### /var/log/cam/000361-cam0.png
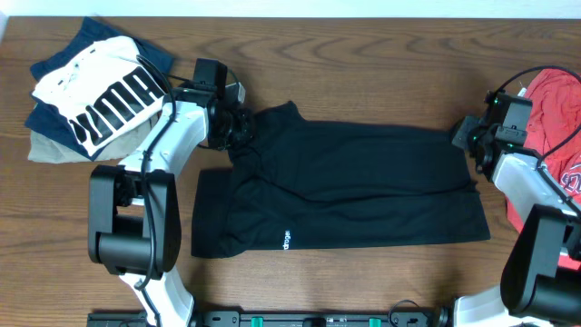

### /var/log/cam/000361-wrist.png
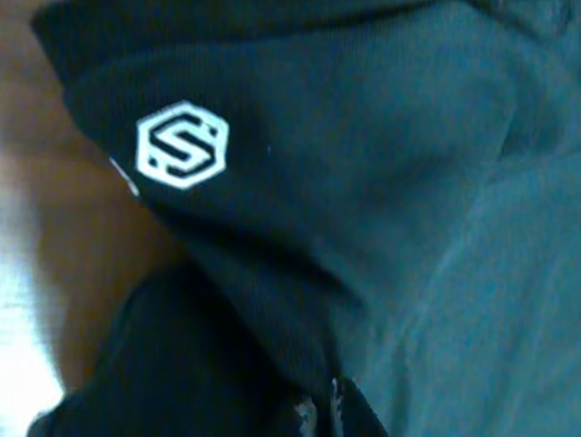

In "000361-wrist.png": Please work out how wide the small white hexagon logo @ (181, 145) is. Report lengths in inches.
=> Approximately 0.9 inches.
